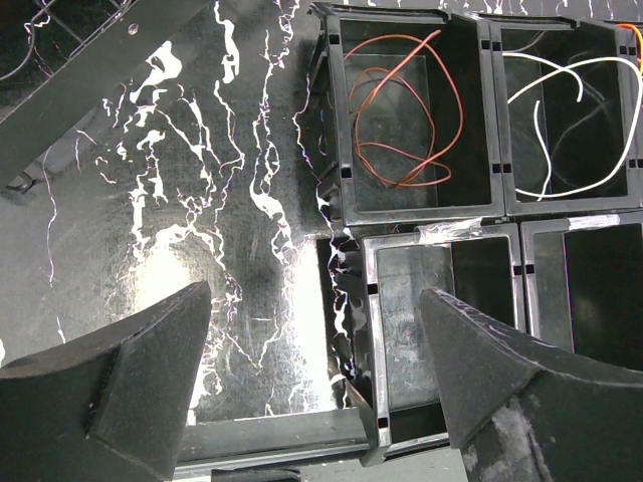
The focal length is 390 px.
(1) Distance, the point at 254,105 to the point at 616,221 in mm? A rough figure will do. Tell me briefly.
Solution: Approximately 299 mm.
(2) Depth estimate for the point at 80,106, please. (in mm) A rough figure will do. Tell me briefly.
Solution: About 261 mm from the camera.
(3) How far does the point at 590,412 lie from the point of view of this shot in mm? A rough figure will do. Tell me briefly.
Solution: 61 mm or so.
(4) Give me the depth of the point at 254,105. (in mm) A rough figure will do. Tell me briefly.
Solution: 322 mm.
